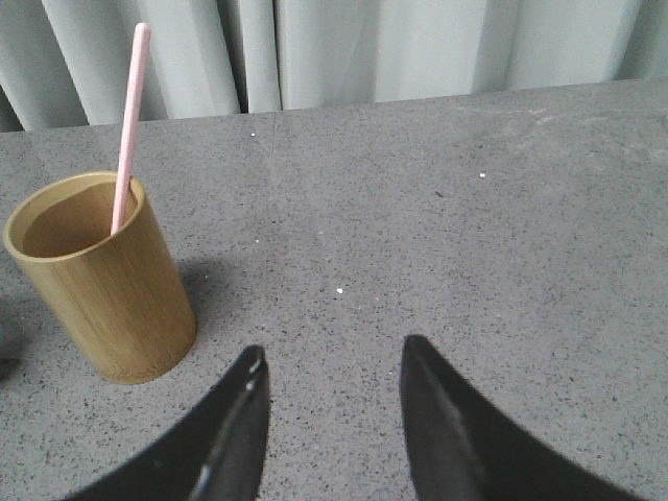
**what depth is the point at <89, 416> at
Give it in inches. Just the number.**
13.7

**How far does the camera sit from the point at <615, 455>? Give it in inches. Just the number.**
12.2

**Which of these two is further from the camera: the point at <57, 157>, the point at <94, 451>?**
point at <57, 157>

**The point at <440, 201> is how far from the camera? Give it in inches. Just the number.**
19.4

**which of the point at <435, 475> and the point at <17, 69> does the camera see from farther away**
point at <17, 69>

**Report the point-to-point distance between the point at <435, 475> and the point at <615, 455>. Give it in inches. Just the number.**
11.3

